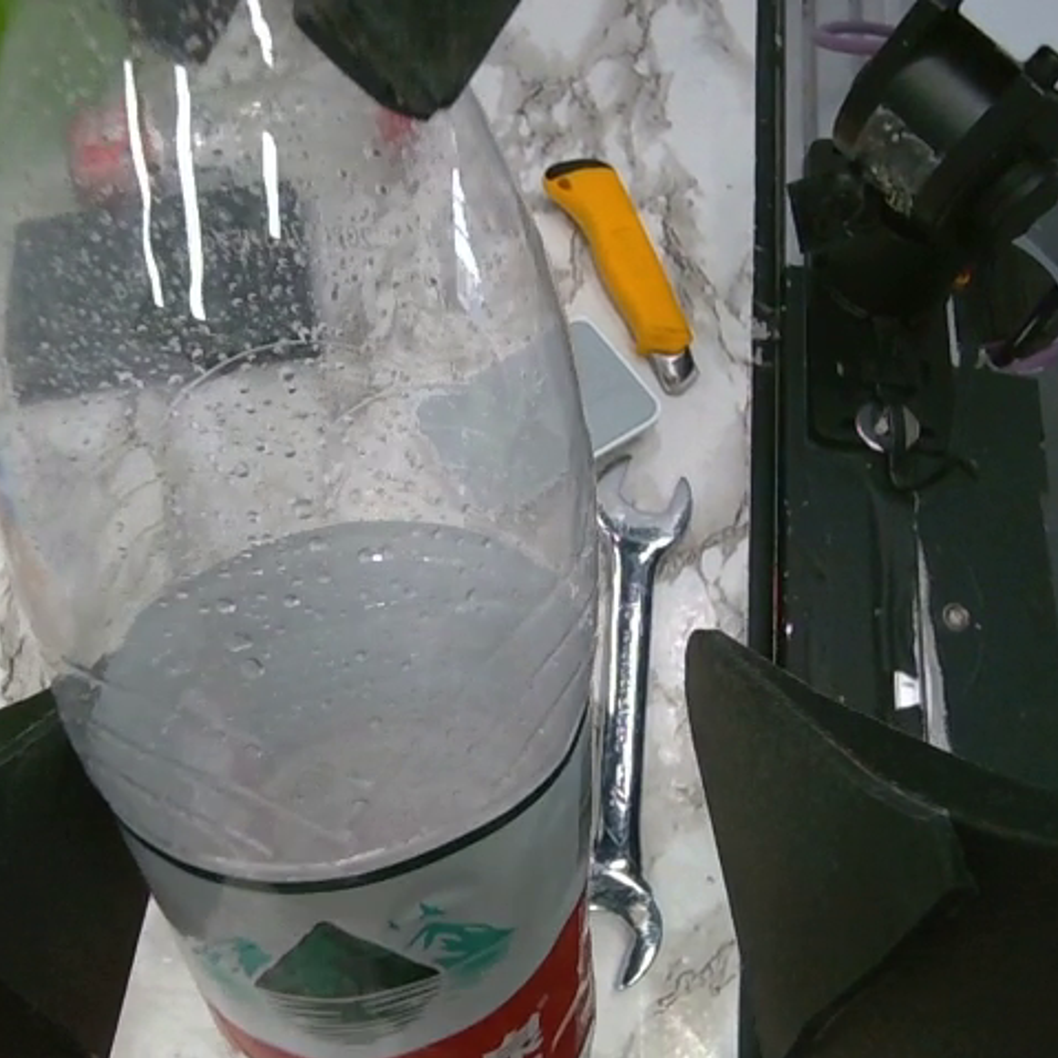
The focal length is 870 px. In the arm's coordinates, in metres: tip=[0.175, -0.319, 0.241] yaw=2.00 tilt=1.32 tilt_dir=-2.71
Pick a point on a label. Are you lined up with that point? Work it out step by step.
Label: pixel (445, 955)
Spot straight below the gripper: (470, 828)
Offset right in the picture ≈ 0.003 m
Offset up in the picture ≈ -0.048 m
Picture right, in the arm's axes = (cos(yaw), sin(yaw)) = (cos(2.00), sin(2.00)) = (-0.416, 0.909)
Picture up, in the arm's axes = (-sin(yaw), cos(yaw)) = (-0.909, -0.416)
Move = offset right × picture right + offset up × picture up = 0.003 × (-0.416, 0.909) + (-0.048) × (-0.909, -0.416) = (0.042, 0.023) m
Target = tip + move = (0.175, -0.319) + (0.042, 0.023) = (0.217, -0.296) m
Distance to move = √(0.042² + 0.023²) = 0.048 m
Lined up (within 0.02 m)? 0.048 ≥ 0.02, so no
